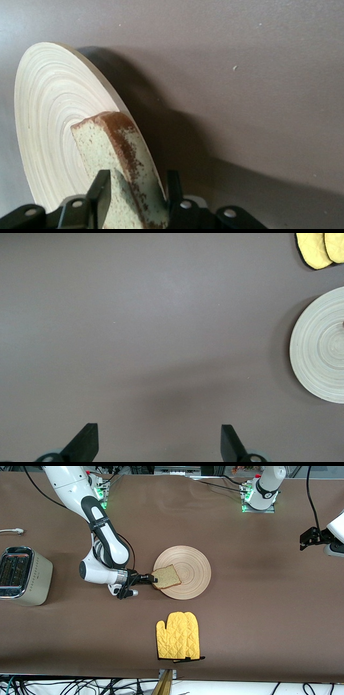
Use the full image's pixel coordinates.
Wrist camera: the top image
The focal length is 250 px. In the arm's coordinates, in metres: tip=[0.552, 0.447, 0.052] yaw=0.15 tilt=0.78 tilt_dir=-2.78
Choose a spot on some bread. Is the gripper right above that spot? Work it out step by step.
Bread: at (130, 183)
Going straight down, the gripper lands at: (138, 184)
Error right in the image ≈ 0.003 m
Error up in the image ≈ 0.007 m
Image right, in the arm's axes = (cos(yaw), sin(yaw)) = (cos(0.15), sin(0.15)) = (0.989, 0.149)
Image up, in the arm's axes = (-sin(yaw), cos(yaw)) = (-0.149, 0.989)
Move = error right × image right + error up × image up = 0.003 × (0.989, 0.149) + 0.007 × (-0.149, 0.989) = (0.002, 0.007) m
New position = tip + move = (0.552, 0.447) + (0.002, 0.007) = (0.554, 0.454) m
Distance to move = √(0.002² + 0.007²) = 0.007 m
Lined up (within 0.02 m)? 0.007 < 0.02, so yes
